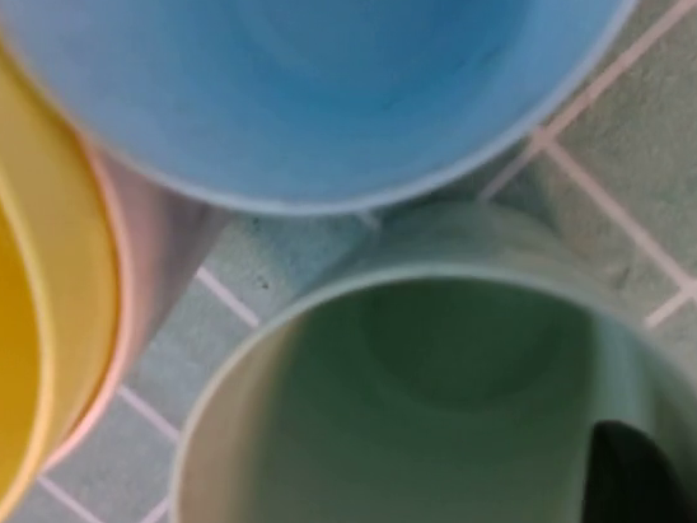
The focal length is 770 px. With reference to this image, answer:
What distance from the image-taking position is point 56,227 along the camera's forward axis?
8.2 cm

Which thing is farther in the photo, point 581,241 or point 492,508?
point 581,241

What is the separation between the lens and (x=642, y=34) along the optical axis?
158 millimetres

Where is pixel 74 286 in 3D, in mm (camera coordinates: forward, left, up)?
(85, 30, -3)

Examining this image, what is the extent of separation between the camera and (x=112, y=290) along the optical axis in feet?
0.314

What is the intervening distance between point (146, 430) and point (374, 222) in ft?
0.280

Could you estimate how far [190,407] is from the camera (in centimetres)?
20.3

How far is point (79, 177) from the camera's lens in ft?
0.292

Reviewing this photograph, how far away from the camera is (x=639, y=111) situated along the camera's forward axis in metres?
0.163

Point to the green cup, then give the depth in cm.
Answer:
(447, 372), 18.6 cm

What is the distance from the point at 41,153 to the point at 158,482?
0.488ft

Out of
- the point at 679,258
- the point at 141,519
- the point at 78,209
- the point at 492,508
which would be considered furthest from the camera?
the point at 141,519

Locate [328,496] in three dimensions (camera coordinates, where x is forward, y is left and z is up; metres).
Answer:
(0.143, 0.004, -0.044)

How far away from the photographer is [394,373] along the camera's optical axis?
0.186 meters

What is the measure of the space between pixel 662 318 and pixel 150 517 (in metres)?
0.145

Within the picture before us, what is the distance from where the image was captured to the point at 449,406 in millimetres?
184

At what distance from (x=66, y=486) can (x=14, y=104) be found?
0.530 ft

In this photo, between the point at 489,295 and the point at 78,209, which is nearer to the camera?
the point at 78,209
